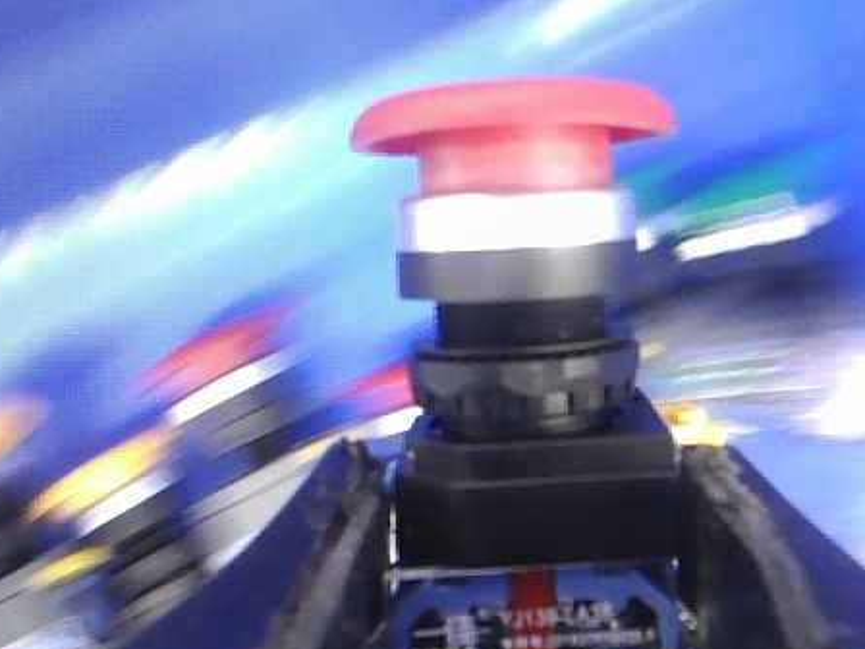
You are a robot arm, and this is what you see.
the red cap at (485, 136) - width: 0.012 metres
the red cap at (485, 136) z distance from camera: 0.108 metres
